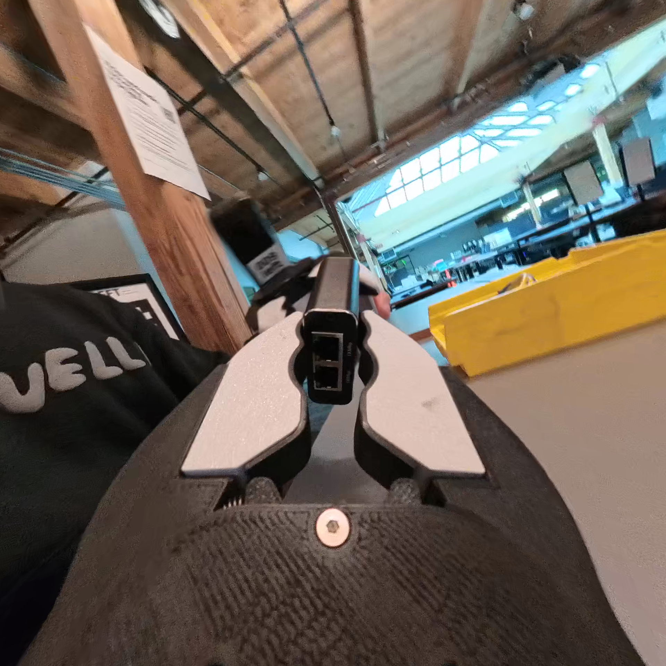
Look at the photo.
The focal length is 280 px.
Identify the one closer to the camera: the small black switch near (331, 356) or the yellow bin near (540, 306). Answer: small black switch
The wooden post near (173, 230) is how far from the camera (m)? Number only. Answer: 0.867
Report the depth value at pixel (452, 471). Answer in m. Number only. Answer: 0.063
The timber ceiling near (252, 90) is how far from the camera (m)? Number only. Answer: 2.685
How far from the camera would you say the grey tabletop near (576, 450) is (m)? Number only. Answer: 0.213
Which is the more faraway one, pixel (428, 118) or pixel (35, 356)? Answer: pixel (428, 118)
